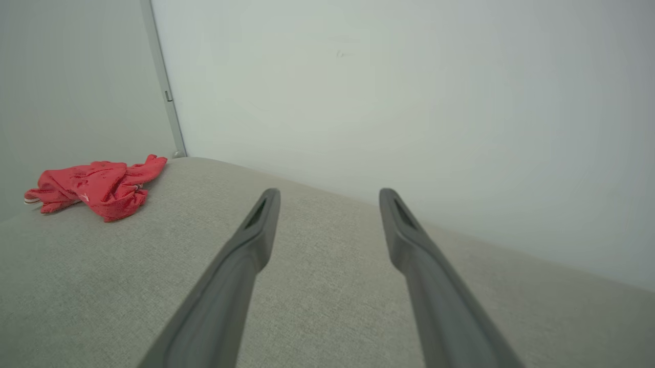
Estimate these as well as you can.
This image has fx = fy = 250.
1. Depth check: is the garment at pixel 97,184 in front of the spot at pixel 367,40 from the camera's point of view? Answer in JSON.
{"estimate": true}
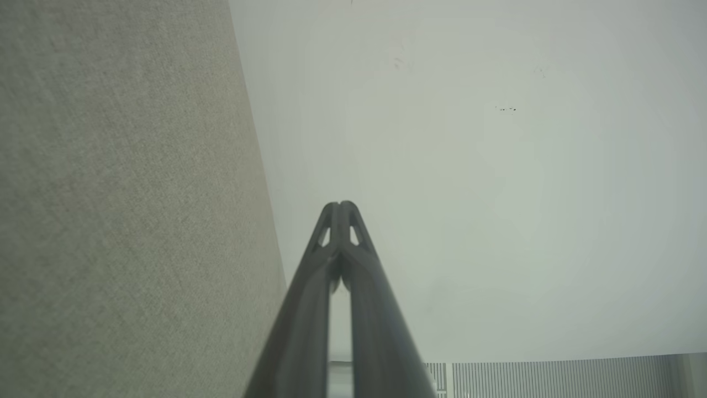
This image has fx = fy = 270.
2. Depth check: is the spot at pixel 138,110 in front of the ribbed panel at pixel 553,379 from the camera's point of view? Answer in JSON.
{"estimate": true}
